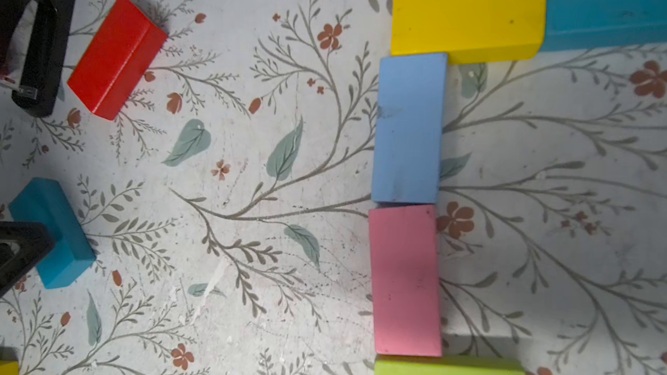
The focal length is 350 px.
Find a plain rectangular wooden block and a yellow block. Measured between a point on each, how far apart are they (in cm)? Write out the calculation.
Plain rectangular wooden block: pixel (400, 228), depth: about 15.3 cm
Yellow block: pixel (473, 17), depth: about 14.7 cm
Offset in the image plane: about 8.8 cm
Depth offset = 15.3 - 14.7 = 0.6 cm
Total distance = sqrt(offset in the image plane^2 + depth offset^2) = sqrt(8.8^2 + 0.6^2) = 8.8 cm
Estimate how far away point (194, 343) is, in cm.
19.8
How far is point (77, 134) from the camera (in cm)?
22.5
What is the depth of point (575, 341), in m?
0.147
